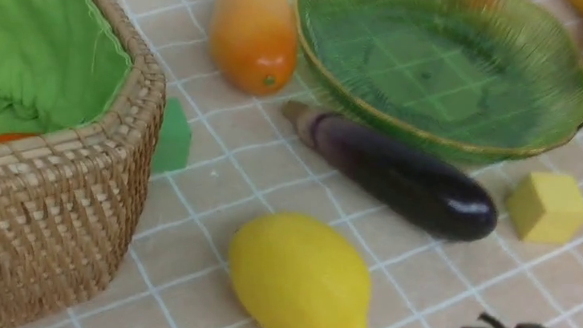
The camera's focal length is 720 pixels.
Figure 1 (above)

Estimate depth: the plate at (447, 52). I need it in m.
0.676
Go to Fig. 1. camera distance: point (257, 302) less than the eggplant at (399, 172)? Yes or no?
yes
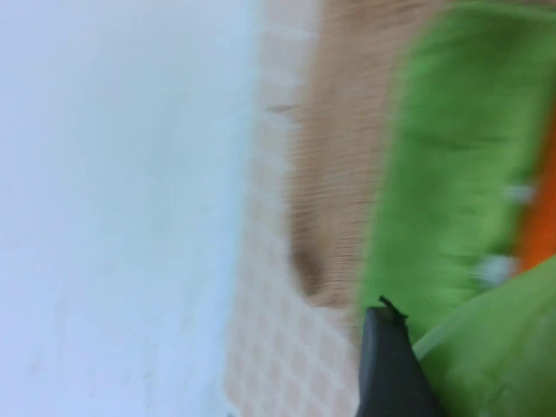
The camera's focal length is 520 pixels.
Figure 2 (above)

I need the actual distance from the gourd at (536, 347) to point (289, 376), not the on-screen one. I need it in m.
0.559
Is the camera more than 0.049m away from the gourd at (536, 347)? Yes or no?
yes
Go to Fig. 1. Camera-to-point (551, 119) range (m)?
0.602
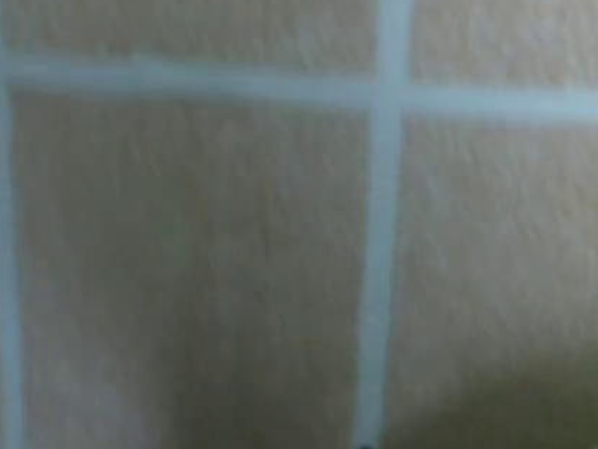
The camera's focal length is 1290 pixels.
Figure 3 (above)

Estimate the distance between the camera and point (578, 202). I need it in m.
0.126
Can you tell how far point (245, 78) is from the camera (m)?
0.127
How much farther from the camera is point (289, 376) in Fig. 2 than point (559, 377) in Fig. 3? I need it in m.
0.484
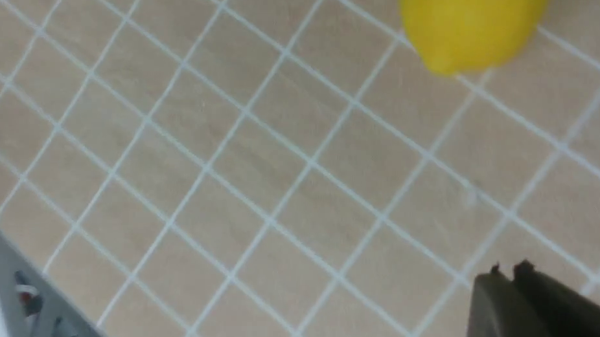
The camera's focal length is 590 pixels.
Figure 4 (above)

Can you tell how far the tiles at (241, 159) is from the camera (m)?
0.341
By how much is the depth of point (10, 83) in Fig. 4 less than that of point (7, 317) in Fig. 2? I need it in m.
0.170
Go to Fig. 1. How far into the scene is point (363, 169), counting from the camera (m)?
0.485
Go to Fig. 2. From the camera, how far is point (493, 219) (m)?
0.316
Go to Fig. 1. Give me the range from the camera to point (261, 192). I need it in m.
0.504
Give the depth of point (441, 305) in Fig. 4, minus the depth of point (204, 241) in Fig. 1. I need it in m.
-0.153
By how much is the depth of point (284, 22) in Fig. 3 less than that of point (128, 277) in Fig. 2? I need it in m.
0.498
